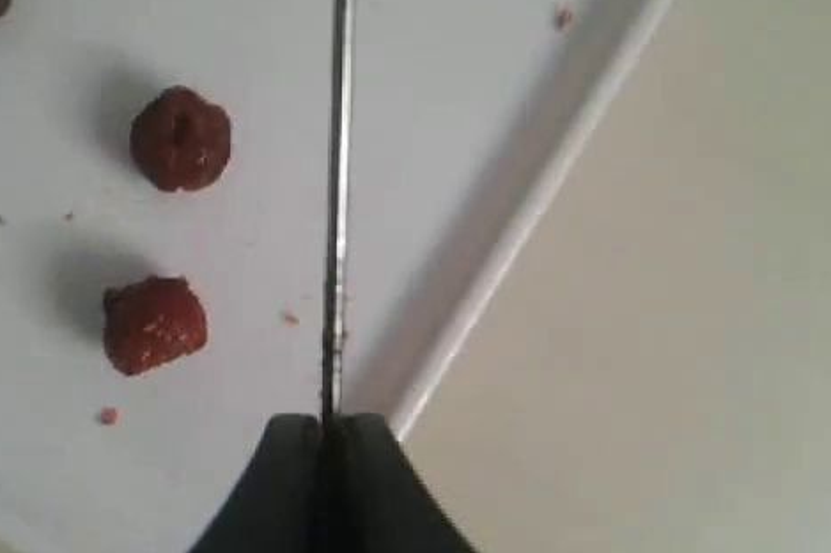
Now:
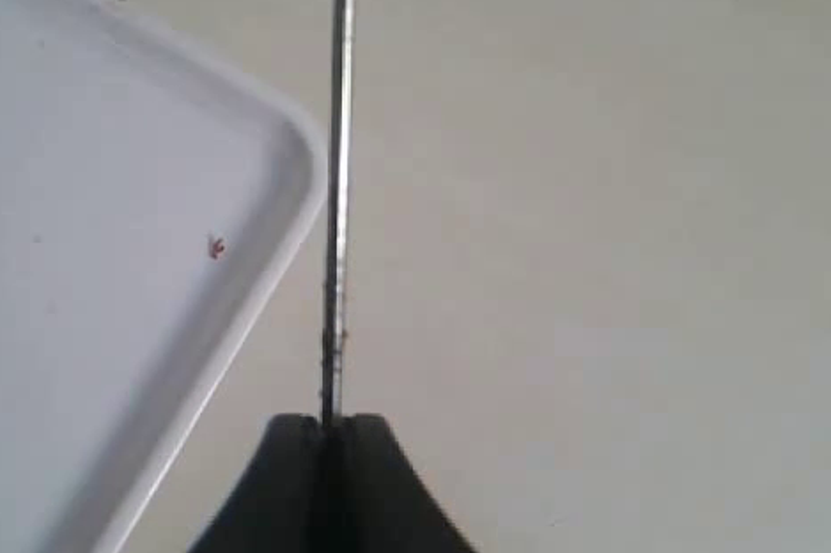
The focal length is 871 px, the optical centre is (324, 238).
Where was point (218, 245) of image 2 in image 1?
[564, 15]
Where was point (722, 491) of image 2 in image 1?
out of view
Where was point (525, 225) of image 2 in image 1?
out of view
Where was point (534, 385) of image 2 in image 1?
out of view
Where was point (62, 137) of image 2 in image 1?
out of view
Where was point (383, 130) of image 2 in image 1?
out of view
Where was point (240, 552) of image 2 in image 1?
on the gripper
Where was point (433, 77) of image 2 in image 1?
out of view
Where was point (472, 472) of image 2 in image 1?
out of view
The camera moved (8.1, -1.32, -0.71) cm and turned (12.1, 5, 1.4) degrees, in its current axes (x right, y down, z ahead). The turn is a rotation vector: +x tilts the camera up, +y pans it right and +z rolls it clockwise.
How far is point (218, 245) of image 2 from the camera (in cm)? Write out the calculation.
Same point in image 1: (564, 15)
Lens distortion: small
Without the rotation = (564, 15) rotated by (-12.1, -5, -1.4) degrees = (475, 202)
Parallax in x = 475 - 218 = 257 px
Pixels from centre = 475 - 324 = 151 px
Depth = (focal length * move right - pixels from centre * move ahead) / parallax = (871 * 8.1 - 151 * (-0.71)) / 257 = (7055.1 - (-107.21)) / 257 = 7162.31 / 257 = 27.9 cm
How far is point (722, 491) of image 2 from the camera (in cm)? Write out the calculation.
Same point in image 1: out of view, so can't triangulate
Depth: about 27.7 cm
